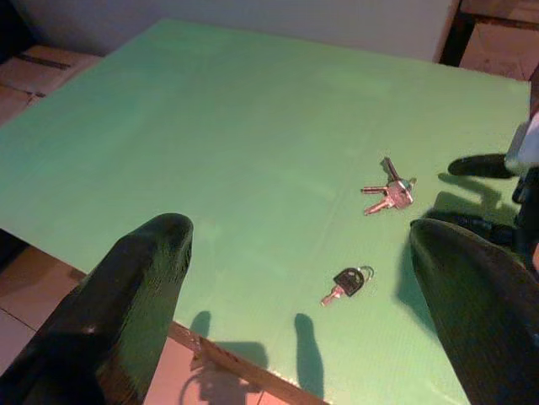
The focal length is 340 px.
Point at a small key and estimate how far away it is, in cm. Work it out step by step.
Pixel: (350, 278)
Endpoints: (337, 275), (353, 294)
Apparent span = sqrt((353 - 337)**2 + (294 - 275)**2) = 25 px
Real span ~ 2.0 cm
Distance = focal length * real span / apparent span = 340 * 2.0 / 25 = 27.2 cm
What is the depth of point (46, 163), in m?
0.397
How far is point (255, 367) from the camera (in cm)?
26.2
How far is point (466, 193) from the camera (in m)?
0.340
